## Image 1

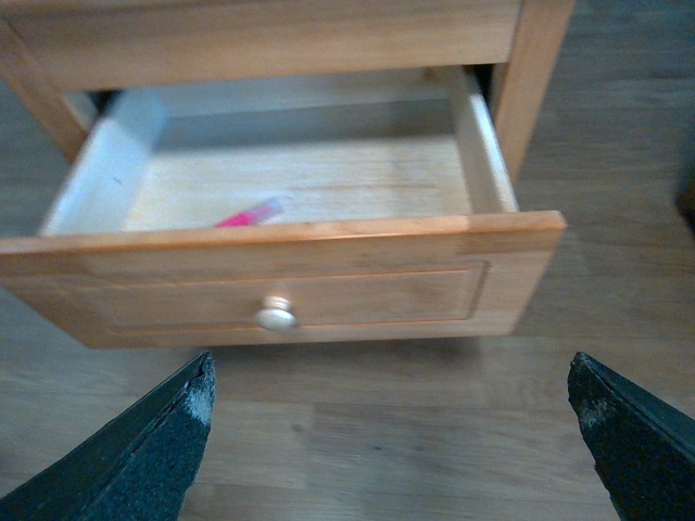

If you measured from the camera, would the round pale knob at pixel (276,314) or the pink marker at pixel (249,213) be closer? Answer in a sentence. The round pale knob is nearer.
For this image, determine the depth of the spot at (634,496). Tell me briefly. Looks like 79 mm.
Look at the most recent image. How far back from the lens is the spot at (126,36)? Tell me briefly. Somewhere near 320 mm.
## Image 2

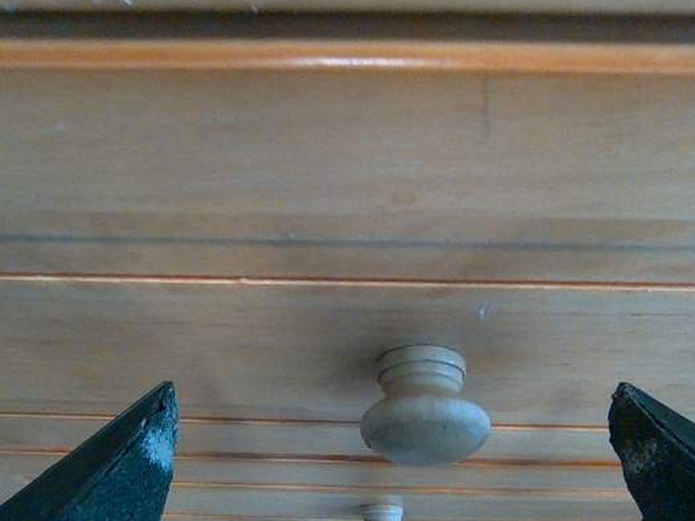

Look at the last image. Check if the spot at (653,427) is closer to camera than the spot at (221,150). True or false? False.
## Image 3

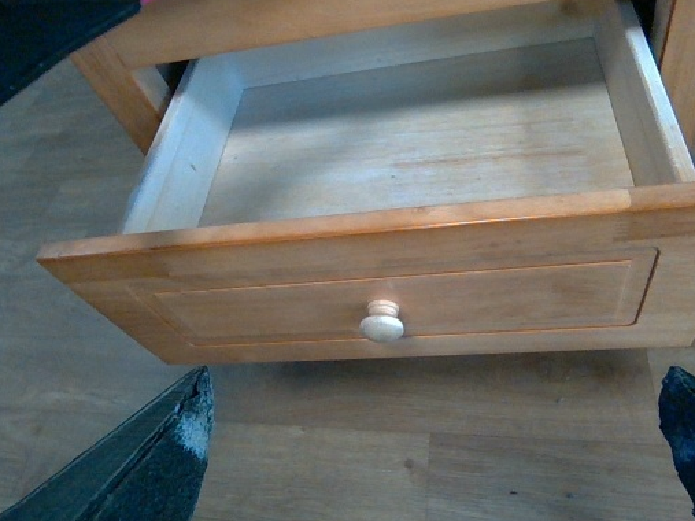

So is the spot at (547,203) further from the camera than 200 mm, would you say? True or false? True.
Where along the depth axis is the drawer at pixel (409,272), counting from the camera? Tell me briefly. Somewhere near 283 mm.
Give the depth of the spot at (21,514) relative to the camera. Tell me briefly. Roughly 67 mm.
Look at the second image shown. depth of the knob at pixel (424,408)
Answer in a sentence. I'd say 95 mm.
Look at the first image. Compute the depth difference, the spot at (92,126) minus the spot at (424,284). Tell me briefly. by 108 mm
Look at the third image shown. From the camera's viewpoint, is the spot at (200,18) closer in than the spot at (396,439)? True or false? True.
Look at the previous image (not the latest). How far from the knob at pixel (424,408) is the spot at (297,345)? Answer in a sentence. It comes to 28 mm.
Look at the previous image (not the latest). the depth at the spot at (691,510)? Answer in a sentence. Its depth is about 78 mm.
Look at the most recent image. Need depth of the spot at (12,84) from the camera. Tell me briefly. Looks like 215 mm.
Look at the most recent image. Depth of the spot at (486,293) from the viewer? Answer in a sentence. It's about 293 mm away.
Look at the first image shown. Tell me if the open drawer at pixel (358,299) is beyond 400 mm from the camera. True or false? False.
